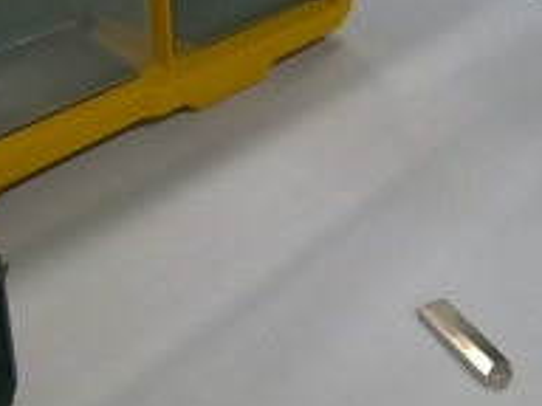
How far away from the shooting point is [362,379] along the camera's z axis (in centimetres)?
20.7

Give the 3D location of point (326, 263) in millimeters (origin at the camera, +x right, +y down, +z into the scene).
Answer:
(22, 25, 246)

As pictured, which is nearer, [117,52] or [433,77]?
[117,52]

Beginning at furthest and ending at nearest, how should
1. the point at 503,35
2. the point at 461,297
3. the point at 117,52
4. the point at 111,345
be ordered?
the point at 503,35 > the point at 117,52 > the point at 461,297 > the point at 111,345

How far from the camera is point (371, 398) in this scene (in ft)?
0.66

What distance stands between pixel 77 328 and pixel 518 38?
33.4cm

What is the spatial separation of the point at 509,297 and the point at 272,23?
194 millimetres

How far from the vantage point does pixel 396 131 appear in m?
0.32

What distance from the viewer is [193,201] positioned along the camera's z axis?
26.8 centimetres

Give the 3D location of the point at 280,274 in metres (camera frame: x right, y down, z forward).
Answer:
(0.004, 0.028, 0.240)

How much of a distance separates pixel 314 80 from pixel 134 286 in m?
0.17

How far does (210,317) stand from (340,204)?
85 mm

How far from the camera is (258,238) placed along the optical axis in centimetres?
25.4

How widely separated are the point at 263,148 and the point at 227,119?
0.03 metres

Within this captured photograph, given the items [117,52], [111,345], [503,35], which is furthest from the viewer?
[503,35]

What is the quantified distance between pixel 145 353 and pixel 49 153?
0.348ft

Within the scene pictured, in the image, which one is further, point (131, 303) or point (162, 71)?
point (162, 71)

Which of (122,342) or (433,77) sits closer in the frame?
(122,342)

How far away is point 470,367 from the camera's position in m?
0.21

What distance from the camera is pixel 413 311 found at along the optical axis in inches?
9.12

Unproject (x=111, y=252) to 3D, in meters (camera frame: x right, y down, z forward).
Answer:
(-0.064, 0.020, 0.242)

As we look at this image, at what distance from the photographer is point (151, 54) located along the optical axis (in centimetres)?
29.5

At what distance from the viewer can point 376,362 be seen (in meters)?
0.21
